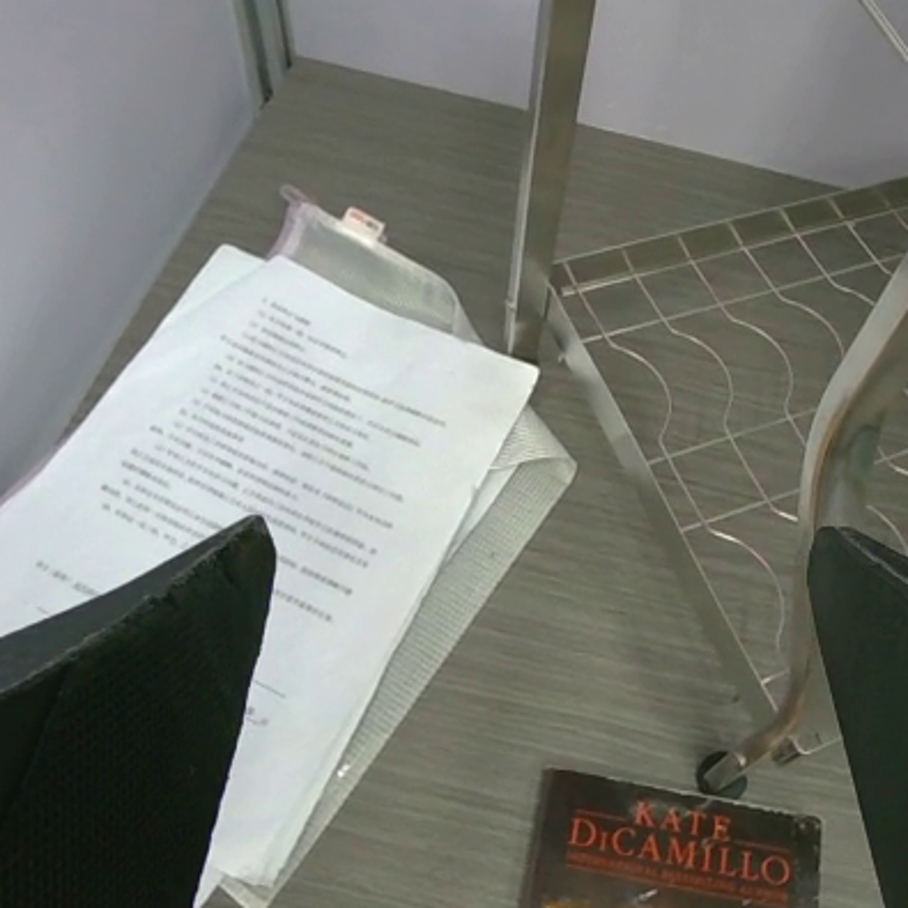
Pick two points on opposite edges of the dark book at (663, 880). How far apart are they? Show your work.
Real size ≈ 12.7 cm
Endpoints: (528, 875), (818, 886)
Size in pixels = √((818 − 528)² + (886 − 875)²) = 290 px
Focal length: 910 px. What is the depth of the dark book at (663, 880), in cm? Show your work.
Distance = focal length × real size / size in pixels = 910 × 12.7 / 290 = 39.9 cm
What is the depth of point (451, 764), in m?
0.42
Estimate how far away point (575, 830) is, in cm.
40.2
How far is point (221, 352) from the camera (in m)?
0.52
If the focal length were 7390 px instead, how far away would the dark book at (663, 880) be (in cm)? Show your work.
Distance = focal length × real size / size in pixels = 7390 × 12.7 / 290 = 323.6 cm
